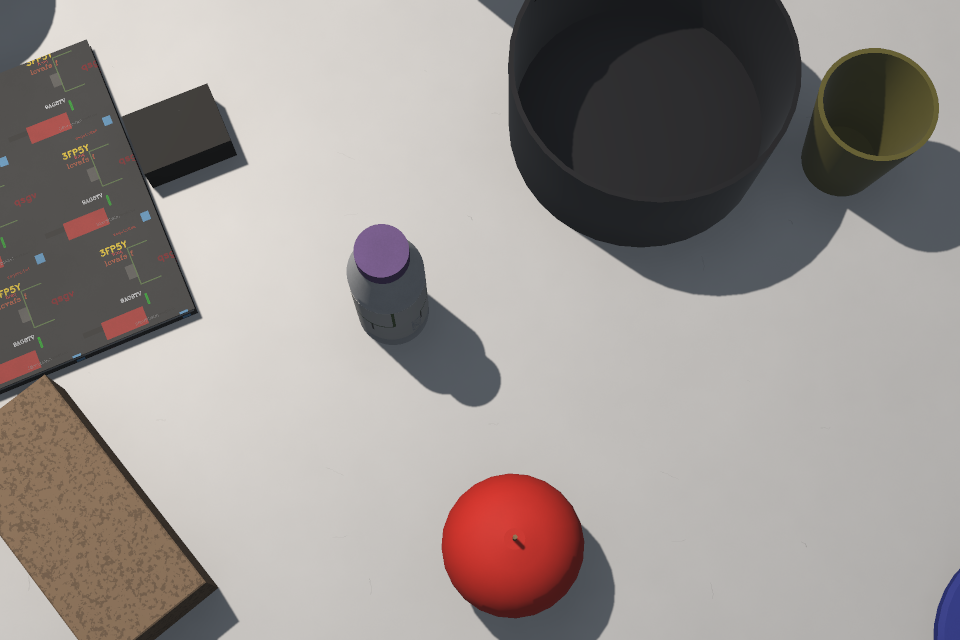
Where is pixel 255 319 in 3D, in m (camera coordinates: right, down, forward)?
(-0.139, 0.000, 0.907)

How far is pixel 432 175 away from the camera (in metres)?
0.930

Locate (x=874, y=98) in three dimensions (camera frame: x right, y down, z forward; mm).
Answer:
(242, -136, 897)

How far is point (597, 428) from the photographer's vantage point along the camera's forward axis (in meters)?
0.891

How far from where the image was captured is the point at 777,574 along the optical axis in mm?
870

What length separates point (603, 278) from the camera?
3.000 feet

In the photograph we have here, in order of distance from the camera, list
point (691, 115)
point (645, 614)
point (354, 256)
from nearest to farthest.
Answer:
point (354, 256)
point (645, 614)
point (691, 115)

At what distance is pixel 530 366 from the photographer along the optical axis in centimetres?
90.0

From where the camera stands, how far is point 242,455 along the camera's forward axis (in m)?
0.886

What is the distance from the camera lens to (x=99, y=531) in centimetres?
83.0

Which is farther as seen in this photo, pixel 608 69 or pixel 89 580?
pixel 608 69

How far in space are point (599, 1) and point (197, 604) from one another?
450 mm

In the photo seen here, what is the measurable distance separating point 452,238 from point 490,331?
65mm

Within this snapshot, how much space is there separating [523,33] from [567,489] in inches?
10.85

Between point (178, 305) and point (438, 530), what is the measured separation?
0.690 ft

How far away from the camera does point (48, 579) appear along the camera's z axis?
2.700ft

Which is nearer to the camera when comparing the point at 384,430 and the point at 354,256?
the point at 354,256
